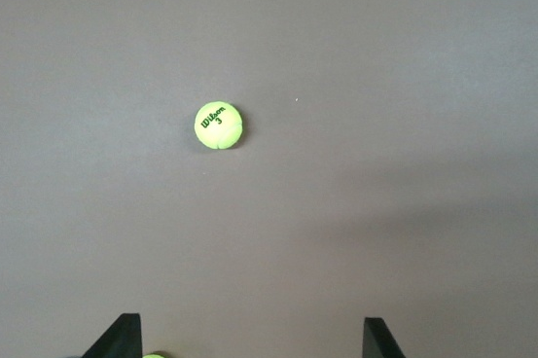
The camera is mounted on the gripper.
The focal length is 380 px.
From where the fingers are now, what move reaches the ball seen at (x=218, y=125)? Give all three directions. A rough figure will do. Left 7 cm, up 13 cm and forward 37 cm.
